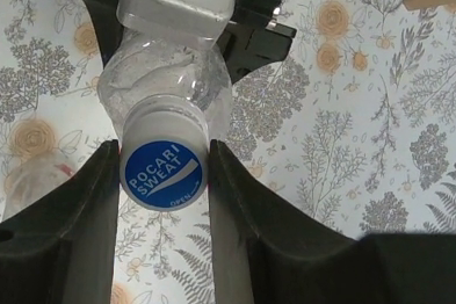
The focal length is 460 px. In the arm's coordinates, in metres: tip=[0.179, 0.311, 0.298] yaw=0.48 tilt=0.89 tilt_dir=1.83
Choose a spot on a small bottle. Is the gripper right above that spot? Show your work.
Small bottle: at (167, 117)
Where the gripper would land: (165, 151)
Error right in the picture ≈ 0.000 m
Error up in the picture ≈ 0.011 m
Picture right, in the arm's axes = (cos(yaw), sin(yaw)) = (cos(0.48), sin(0.48)) = (0.887, 0.462)
Picture up, in the arm's axes = (-sin(yaw), cos(yaw)) = (-0.462, 0.887)
Move = error right · picture right + error up · picture up = 0.000 · (0.887, 0.462) + 0.011 · (-0.462, 0.887) = (-0.005, 0.010) m
Target = tip + move = (0.179, 0.311) + (-0.005, 0.010) = (0.174, 0.321) m
Distance to move = √((-0.005)² + 0.010²) = 0.011 m
Lined up (within 0.02 m)? 0.011 < 0.02, so yes
